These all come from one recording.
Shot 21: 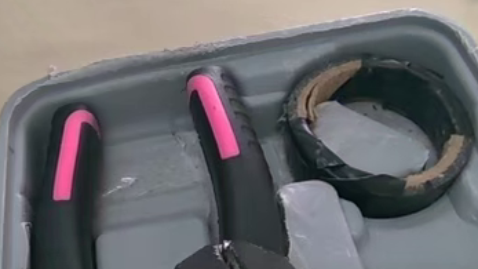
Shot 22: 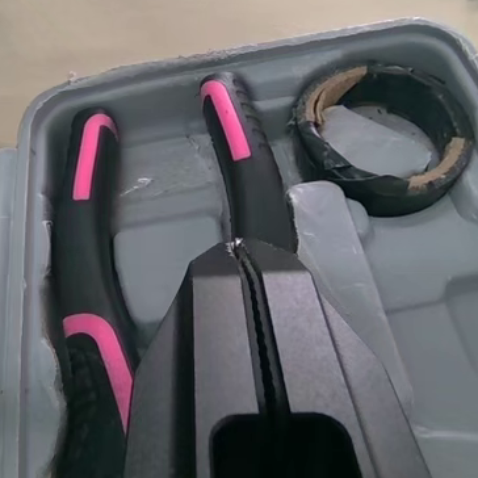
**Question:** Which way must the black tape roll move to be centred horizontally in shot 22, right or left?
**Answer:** left

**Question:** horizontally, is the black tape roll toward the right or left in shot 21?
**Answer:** right

